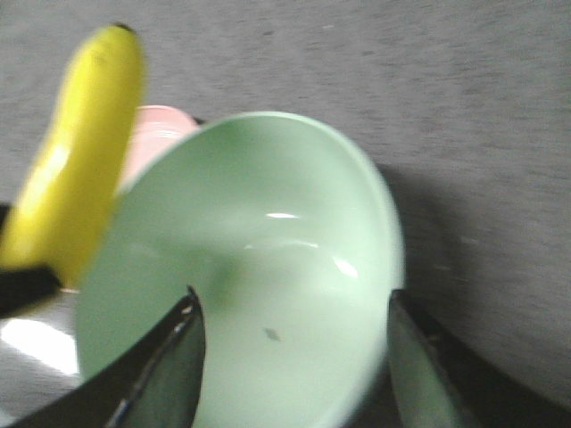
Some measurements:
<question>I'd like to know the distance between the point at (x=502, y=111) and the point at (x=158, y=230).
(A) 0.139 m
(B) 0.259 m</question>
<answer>(B) 0.259 m</answer>
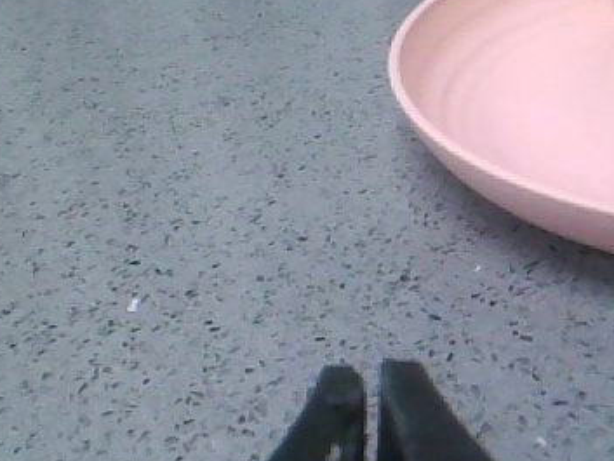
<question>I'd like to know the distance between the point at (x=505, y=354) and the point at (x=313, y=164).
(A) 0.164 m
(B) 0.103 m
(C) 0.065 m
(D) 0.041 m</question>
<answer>(B) 0.103 m</answer>
